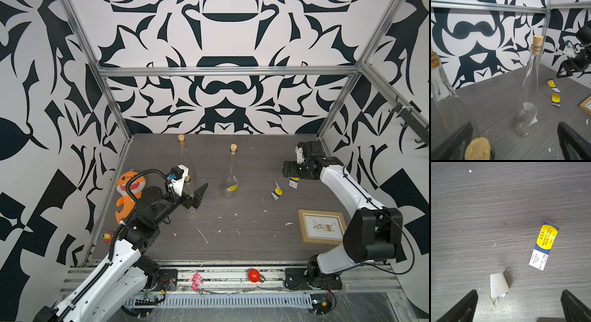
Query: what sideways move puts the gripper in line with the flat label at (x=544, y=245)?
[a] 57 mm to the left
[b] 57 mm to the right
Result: b
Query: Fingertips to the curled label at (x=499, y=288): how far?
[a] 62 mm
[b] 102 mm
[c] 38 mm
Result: b
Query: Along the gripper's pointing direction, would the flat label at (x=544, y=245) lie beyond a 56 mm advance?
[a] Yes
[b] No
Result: a
